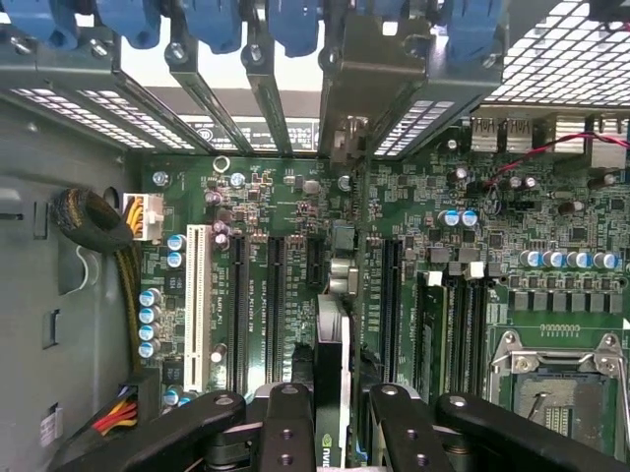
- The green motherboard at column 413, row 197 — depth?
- ~21.0 cm.
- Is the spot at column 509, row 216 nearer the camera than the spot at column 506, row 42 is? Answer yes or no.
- No.
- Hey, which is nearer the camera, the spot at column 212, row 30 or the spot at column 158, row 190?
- The spot at column 212, row 30.
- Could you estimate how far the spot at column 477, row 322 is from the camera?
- ~20.8 cm.
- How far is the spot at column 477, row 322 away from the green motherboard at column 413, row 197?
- ~7.6 cm.
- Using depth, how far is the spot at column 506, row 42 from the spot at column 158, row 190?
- ~17.5 cm.
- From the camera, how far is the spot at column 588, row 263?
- ~20.8 cm.
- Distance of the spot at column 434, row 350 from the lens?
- ~19.8 cm.
